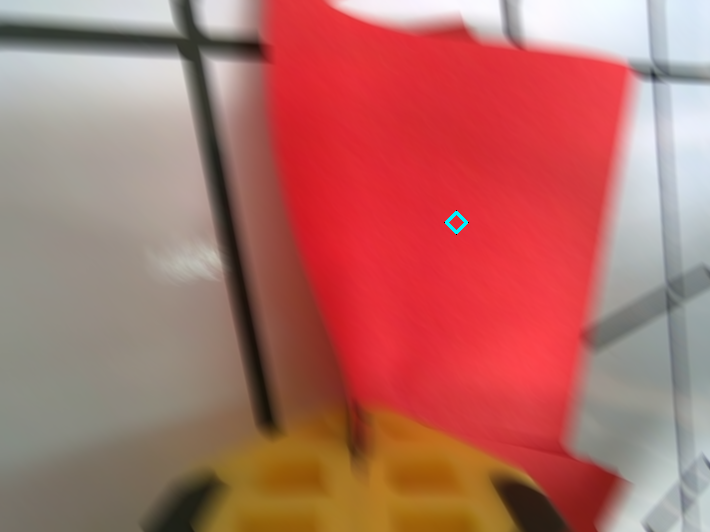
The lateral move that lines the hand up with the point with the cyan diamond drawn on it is 27 mm to the right.
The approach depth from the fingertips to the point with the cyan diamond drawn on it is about 45 mm.
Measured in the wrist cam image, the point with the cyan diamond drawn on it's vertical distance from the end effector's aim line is 30 mm up.
